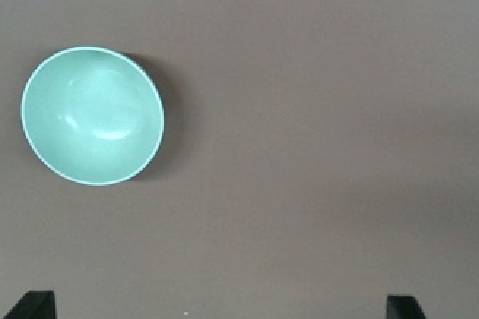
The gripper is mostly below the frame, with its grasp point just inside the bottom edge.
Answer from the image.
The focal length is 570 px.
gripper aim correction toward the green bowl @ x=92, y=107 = 15.9 cm left; 0.6 cm up.
